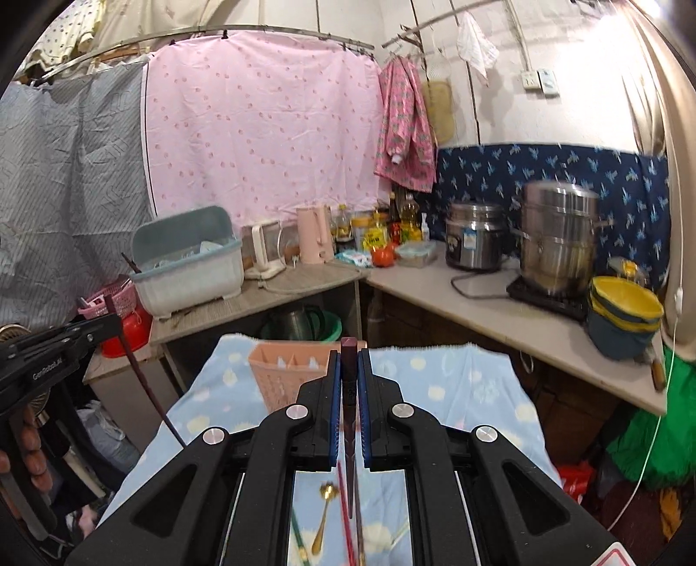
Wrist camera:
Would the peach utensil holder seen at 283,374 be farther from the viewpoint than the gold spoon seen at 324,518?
Yep.

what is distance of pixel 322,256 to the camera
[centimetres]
That's 113.7 cm.

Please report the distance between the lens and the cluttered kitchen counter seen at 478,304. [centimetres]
It's roughly 74.0 cm from the lens.

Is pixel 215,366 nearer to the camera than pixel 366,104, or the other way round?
The nearer one is pixel 215,366.

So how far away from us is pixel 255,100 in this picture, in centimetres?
Depth: 88.1 cm.

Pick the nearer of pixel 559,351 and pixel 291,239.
Pixel 559,351 is closer to the camera.

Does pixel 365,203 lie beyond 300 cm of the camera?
Nope.

